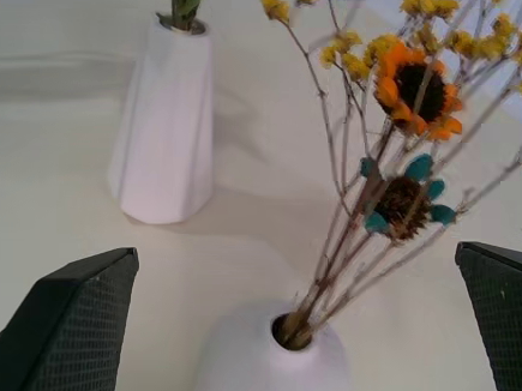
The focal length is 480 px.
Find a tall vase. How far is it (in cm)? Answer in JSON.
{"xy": [159, 176], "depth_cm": 33.6}
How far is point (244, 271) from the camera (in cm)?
35.2
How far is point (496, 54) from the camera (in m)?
0.187
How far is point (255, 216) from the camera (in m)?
0.398
